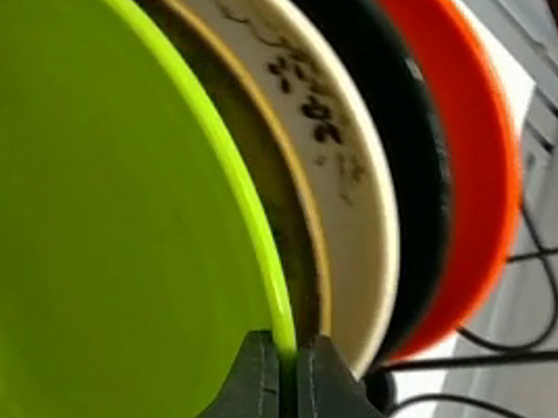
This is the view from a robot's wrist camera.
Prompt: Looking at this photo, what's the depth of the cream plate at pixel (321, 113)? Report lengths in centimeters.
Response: 19.8 cm

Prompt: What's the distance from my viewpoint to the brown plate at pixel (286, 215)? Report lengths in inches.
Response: 7.0 in

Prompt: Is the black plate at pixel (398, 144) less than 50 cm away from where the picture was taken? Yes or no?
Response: yes

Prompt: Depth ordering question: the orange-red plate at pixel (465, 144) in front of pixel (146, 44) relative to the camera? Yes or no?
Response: no

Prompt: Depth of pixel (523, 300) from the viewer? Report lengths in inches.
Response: 19.7 in

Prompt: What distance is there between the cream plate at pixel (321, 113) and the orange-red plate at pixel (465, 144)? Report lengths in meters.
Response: 0.047 m

